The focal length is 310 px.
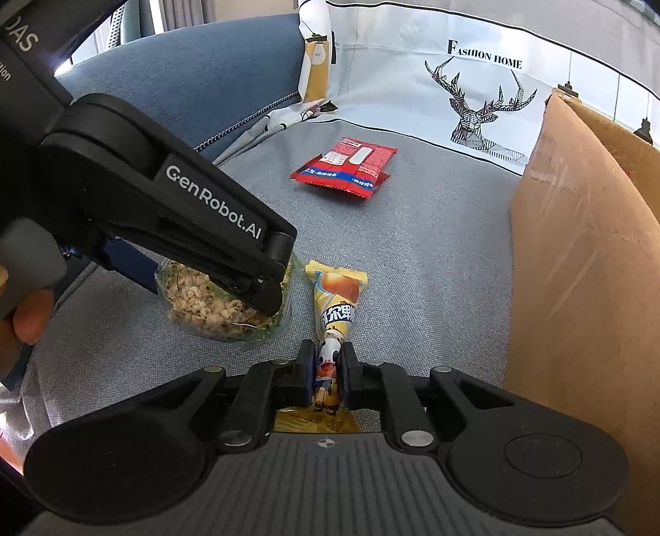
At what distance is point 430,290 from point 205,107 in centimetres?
28.7

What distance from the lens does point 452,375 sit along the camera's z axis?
85 millimetres

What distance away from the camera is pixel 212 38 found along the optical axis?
26.7 centimetres

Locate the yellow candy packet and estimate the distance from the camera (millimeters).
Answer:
[336, 305], 159 millimeters

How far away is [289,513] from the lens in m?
0.037

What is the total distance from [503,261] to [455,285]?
0.061 m

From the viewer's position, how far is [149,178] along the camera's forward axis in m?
0.068

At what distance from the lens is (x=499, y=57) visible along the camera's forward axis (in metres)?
0.349

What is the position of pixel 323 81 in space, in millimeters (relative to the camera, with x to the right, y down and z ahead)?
(-5, -316, 433)

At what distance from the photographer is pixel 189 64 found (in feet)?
0.783

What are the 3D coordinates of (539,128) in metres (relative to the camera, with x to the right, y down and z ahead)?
(0.341, -0.236, 0.366)

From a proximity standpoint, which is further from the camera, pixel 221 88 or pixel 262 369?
pixel 221 88

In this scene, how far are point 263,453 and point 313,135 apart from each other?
383 millimetres

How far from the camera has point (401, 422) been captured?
0.062 m

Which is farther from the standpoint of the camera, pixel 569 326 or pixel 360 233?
pixel 360 233

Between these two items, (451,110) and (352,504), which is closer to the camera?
(352,504)

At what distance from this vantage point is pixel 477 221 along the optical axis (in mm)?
257

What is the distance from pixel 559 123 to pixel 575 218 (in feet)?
0.314
